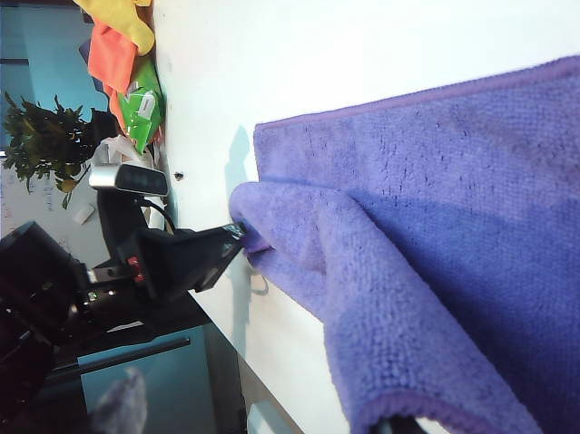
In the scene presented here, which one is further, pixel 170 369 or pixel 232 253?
pixel 170 369

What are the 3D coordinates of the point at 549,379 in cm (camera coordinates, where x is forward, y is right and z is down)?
(14.2, 9.0, 5.6)

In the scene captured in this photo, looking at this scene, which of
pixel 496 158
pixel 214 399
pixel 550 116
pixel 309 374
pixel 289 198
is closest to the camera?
pixel 550 116

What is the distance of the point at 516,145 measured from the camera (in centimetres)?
13.8

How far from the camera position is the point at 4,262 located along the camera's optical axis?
1.065 ft

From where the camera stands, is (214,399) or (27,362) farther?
(214,399)

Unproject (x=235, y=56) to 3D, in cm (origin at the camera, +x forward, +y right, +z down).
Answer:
(38.7, -5.1, -15.0)

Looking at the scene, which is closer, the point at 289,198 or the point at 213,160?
the point at 289,198

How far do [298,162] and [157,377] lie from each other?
11.678ft

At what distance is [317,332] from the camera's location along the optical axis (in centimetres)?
31.5

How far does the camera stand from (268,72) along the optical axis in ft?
1.073

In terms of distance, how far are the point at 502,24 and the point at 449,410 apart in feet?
0.419

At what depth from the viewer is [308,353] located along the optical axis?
33.6 centimetres

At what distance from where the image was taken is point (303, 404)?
1.179ft

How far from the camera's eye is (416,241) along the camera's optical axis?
191mm

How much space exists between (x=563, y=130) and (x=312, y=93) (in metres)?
0.170

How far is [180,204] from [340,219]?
1.964ft

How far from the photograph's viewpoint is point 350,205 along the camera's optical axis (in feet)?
0.709

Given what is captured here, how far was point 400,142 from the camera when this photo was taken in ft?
0.633

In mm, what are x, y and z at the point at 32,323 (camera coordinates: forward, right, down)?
(342, -211, 88)

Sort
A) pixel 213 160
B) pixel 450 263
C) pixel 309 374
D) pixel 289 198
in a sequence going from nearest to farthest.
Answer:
pixel 450 263
pixel 289 198
pixel 309 374
pixel 213 160

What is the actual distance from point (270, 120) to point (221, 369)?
138.81 inches

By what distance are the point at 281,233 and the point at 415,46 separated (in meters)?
0.145
